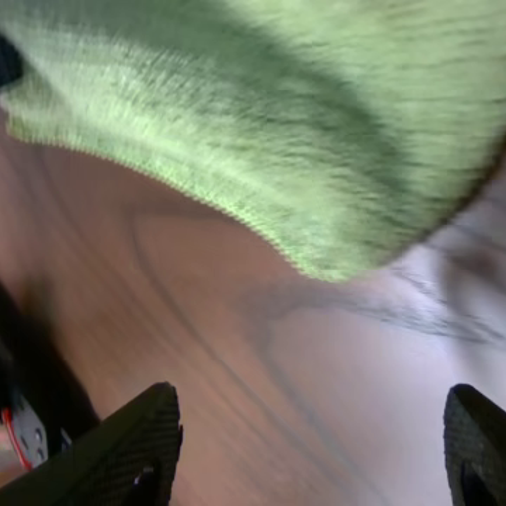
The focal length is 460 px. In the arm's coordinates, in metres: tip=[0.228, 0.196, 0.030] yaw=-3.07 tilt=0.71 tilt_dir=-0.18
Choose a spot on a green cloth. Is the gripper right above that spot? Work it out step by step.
Green cloth: at (319, 113)
Going straight down, the gripper lands at: (410, 344)
Gap right in the picture ≈ -0.025 m
Gap up in the picture ≈ 0.062 m
Picture right, in the arm's axes = (cos(yaw), sin(yaw)) = (cos(-3.07), sin(-3.07)) = (-0.997, -0.072)
Picture up, in the arm's axes = (-sin(yaw), cos(yaw)) = (0.072, -0.997)
Move = gap right × picture right + gap up × picture up = -0.025 × (-0.997, -0.072) + 0.062 × (0.072, -0.997) = (0.029, -0.060) m
Target = tip + move = (0.228, 0.196) + (0.029, -0.060) = (0.257, 0.136) m
Distance to move = √(0.029² + (-0.060)²) = 0.067 m
Lined up (within 0.02 m)? 0.067 ≥ 0.02, so no
